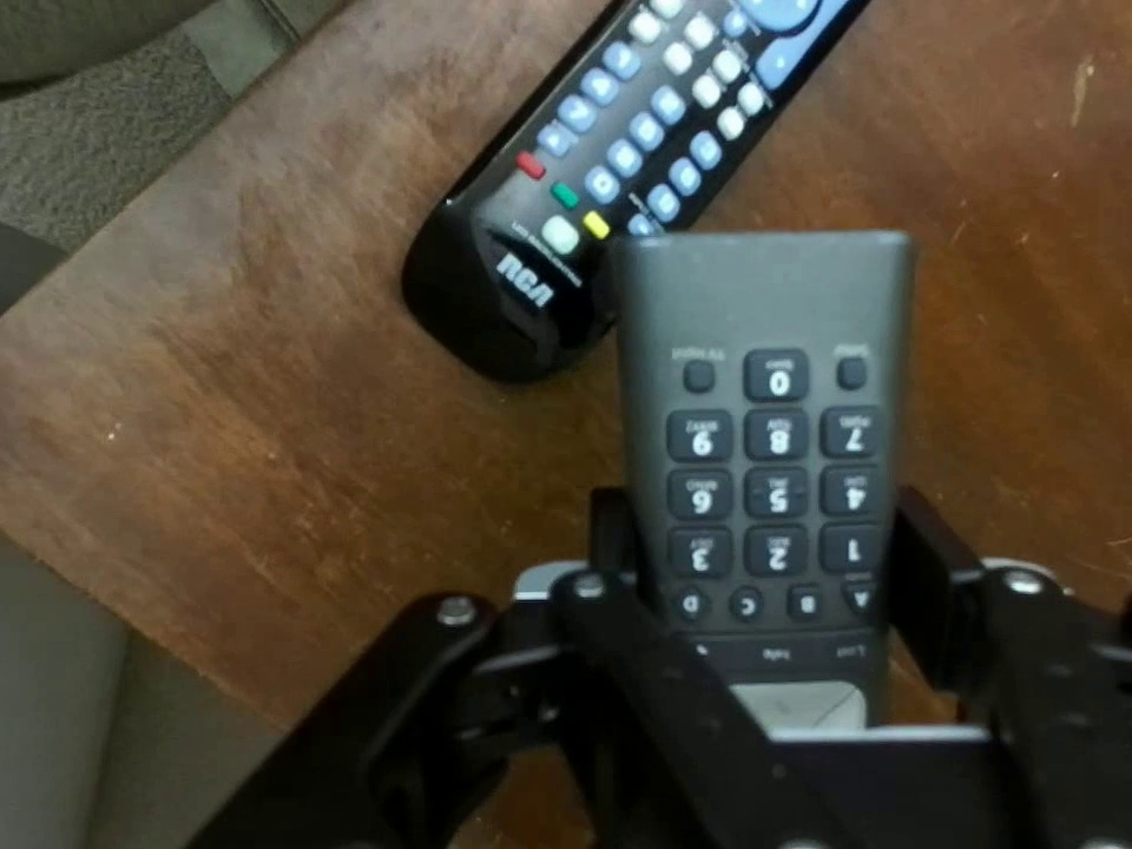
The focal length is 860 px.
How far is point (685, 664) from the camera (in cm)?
9.9
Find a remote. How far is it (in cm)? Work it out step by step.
Position in the image: (618, 151)
Endpoints: (543, 83), (702, 210)
Size in the image = √((702 - 543)² + (210 - 83)²) = 203 px
Actual size ≈ 4.8 cm
Distance from the camera = focal length · actual size / size in the image = 860 · 4.8 / 203 = 20.3 cm
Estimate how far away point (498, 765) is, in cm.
11.8
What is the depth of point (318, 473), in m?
0.203
